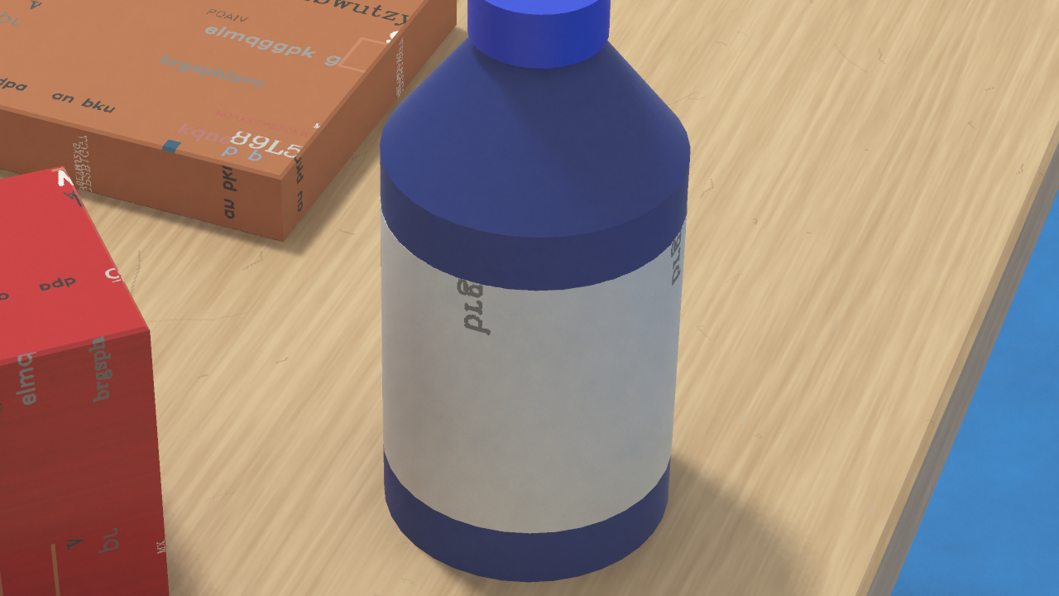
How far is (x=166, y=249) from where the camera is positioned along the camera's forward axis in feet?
2.529

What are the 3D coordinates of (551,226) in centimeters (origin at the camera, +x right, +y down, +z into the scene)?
(0.5, -1.5, 61.4)

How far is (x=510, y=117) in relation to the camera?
2.014 feet

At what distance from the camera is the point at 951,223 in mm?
787

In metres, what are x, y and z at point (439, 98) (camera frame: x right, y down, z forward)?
(-0.019, -0.042, 0.625)

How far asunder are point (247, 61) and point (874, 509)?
0.224 m

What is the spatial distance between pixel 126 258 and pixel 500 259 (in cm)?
17.9

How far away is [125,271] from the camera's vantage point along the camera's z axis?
76.3 centimetres

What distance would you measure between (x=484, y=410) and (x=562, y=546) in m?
0.043

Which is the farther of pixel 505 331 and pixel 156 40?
pixel 156 40

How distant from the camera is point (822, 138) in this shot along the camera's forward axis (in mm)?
818

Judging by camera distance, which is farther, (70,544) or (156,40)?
(156,40)

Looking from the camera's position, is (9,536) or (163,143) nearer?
(9,536)

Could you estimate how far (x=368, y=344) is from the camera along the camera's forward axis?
2.430 feet

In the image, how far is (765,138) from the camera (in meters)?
0.818

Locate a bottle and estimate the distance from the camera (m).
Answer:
(531, 297), 0.623 m

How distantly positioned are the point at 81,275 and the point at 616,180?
4.60 inches

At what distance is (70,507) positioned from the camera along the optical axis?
63.8 centimetres
